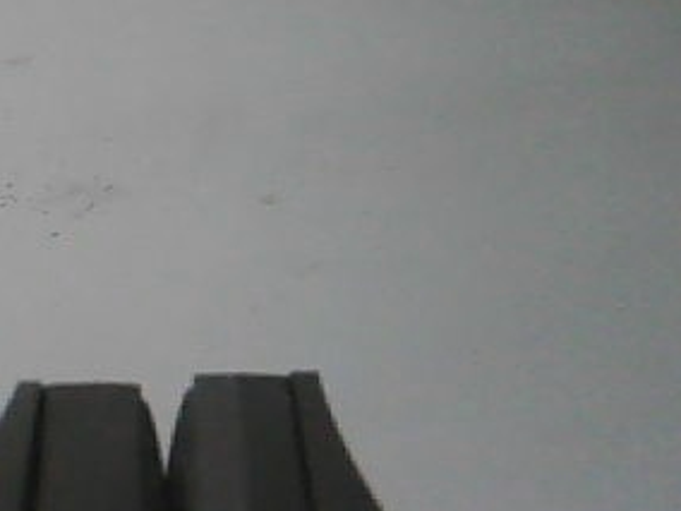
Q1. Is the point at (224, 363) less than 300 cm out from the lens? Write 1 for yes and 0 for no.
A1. 1

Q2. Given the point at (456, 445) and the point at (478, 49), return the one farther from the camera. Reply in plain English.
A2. My answer is the point at (478, 49).

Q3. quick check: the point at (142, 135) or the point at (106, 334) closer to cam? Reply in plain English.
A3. The closer one is the point at (106, 334).

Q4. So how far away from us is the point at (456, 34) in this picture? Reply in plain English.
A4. Close to 233 cm.

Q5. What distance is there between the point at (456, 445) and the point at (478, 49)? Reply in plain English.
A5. About 106 cm, straight-line.

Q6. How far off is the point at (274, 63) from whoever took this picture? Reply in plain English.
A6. 223 cm or so.

